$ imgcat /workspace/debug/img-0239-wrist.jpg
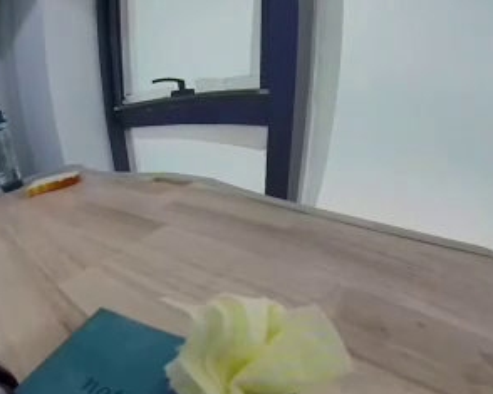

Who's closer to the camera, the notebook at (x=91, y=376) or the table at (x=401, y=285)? The notebook.
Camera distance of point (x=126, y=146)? 126.8 centimetres.
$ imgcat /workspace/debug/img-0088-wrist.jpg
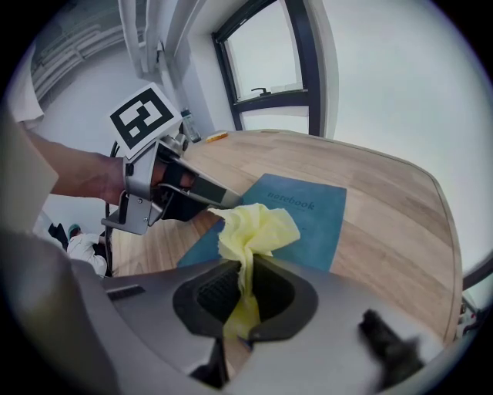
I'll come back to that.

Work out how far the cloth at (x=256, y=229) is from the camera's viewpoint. 10.4 centimetres.
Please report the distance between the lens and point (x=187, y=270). 6.6 centimetres.
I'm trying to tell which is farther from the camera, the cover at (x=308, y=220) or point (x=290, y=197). Point (x=290, y=197).
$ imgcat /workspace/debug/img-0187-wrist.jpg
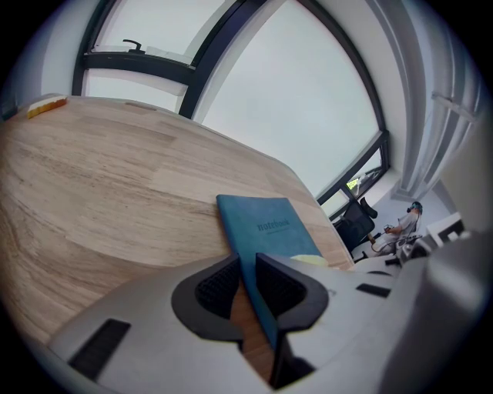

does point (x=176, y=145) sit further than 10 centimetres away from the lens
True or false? True.
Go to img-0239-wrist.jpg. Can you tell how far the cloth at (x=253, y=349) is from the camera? 9.0 centimetres.
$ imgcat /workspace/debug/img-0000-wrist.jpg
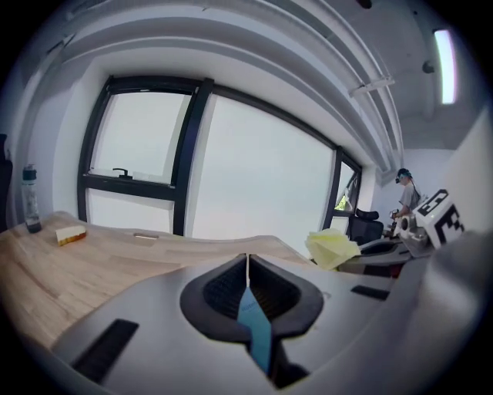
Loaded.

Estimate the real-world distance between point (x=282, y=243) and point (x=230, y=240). 28.7 centimetres.
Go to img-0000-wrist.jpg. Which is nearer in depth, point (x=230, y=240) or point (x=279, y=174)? Point (x=230, y=240).
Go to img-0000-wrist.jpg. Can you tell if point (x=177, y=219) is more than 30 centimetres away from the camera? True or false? True.
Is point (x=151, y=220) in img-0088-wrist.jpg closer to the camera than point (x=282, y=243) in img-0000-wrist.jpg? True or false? True.
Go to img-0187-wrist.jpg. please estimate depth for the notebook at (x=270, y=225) 15.6 centimetres.
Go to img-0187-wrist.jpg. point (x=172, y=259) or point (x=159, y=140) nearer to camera Point (x=172, y=259).
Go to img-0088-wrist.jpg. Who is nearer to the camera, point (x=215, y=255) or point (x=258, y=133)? Point (x=215, y=255).
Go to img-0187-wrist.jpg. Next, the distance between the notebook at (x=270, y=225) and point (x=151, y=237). 13.7 centimetres.
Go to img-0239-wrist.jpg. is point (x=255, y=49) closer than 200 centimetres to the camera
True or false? True.
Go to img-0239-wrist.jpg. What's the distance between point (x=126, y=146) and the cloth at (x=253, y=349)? 136.7 centimetres.
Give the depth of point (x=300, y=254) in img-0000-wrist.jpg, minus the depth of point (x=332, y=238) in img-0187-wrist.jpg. 22.4 centimetres.
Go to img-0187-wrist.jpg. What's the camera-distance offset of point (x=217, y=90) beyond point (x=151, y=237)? 45.0 centimetres.
